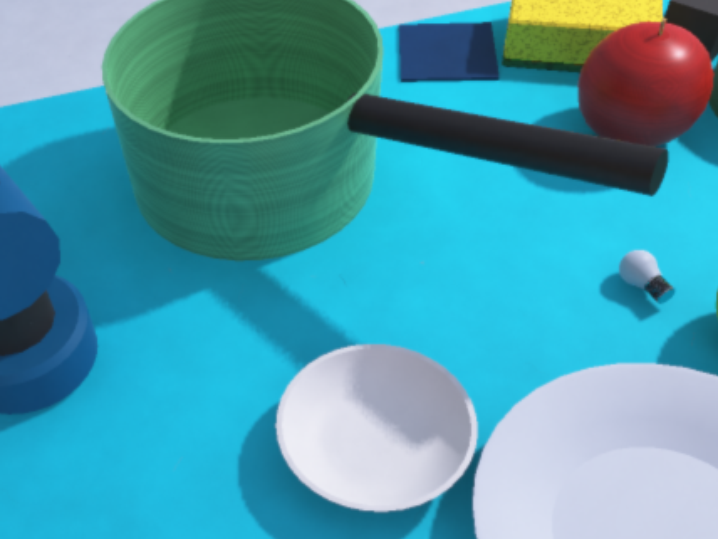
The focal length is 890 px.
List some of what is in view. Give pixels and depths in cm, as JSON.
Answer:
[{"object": "tile", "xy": [447, 52], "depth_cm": 70.8}, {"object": "sponge", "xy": [572, 17], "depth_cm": 67.4}, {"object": "bowl", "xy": [376, 427], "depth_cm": 47.4}]

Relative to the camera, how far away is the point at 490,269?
1.835 feet

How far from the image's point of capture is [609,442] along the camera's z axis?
469 millimetres

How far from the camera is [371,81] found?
0.528 meters

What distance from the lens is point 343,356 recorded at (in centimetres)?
48.7

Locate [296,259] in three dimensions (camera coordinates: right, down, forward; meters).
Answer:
(-0.040, -0.006, 0.563)

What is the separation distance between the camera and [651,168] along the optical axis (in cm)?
43.6

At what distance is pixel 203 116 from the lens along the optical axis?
2.149 ft

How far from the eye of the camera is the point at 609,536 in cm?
43.5

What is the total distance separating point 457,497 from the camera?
0.451 m

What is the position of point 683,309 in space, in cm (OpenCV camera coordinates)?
(18.4, 2.5, 53.9)
